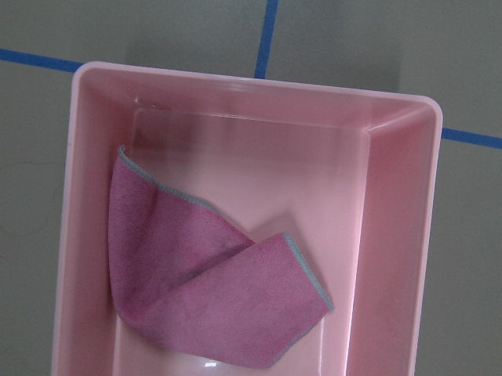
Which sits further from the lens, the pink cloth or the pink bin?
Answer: The pink cloth is further.
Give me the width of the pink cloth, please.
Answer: My estimate is 12.1 centimeters.
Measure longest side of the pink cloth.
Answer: My estimate is 19.9 centimeters.
